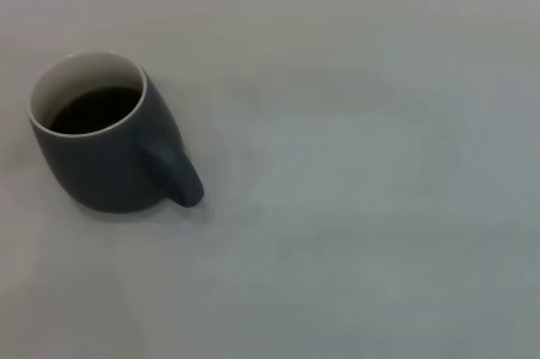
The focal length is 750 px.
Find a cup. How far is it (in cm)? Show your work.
Pixel: (107, 135)
Edges: (52, 171), (168, 112)
Size in the image = sqrt((168 - 52)^2 + (171 - 112)^2) = 130 px
Real size: about 9.8 cm
Distance = focal length * real size / size in the image = 750 * 9.8 / 130 = 56.5 cm
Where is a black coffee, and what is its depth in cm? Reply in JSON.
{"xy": [100, 108], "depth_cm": 59.2}
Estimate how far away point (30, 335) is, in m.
0.580
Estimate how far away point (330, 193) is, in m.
0.650
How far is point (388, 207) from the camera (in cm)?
64.4
